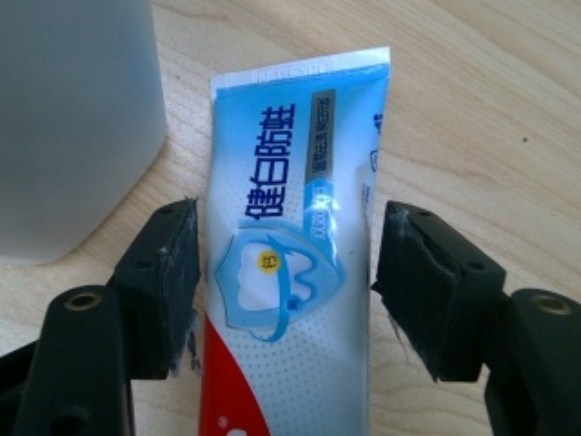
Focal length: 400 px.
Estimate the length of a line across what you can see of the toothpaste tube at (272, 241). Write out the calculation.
True size ~ 4.2 cm
Endpoints: (208, 239), (369, 245)
Apparent size = sqrt((369 - 208)**2 + (245 - 239)**2) = 161 px
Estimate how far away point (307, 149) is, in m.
0.111
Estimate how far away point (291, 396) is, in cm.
9.0
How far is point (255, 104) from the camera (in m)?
0.125
